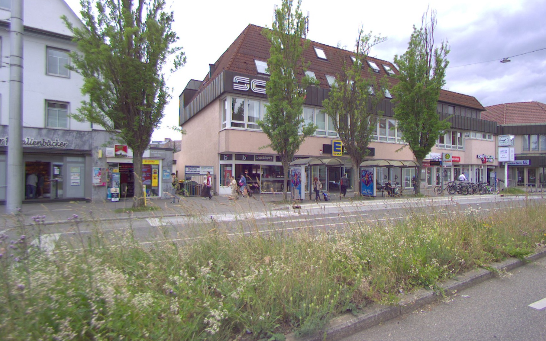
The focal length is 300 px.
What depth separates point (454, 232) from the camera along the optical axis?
4.49 metres

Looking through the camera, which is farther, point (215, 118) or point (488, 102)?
point (488, 102)

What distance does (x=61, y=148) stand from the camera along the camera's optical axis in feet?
57.6

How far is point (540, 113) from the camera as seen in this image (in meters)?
40.3

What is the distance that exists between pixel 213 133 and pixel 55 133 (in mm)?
10015

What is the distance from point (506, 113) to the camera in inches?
1637

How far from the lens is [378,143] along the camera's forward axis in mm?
28422

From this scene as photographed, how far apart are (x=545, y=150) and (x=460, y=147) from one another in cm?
1340

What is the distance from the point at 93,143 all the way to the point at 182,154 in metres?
16.9

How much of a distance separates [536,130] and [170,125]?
1858 inches

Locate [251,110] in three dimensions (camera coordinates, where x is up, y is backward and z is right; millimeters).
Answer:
(4682, -24077, -1714)

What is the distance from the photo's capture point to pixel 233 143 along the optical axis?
70.9ft

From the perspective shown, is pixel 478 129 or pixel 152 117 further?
pixel 478 129

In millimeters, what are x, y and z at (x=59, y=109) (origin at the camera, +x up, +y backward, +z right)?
(3451, -17863, -12594)

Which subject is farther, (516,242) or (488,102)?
(488,102)

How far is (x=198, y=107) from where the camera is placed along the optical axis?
27.8 metres

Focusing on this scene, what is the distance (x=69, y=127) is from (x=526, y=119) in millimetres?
51960

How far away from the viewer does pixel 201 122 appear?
2700cm

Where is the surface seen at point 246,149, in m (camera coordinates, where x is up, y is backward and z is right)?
(1.51, -22.82, -1.99)

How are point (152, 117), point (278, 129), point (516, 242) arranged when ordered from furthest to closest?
point (278, 129) → point (152, 117) → point (516, 242)

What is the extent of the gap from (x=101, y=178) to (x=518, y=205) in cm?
1898

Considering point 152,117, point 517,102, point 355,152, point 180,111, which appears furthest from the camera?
point 517,102

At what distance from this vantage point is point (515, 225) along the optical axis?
601cm
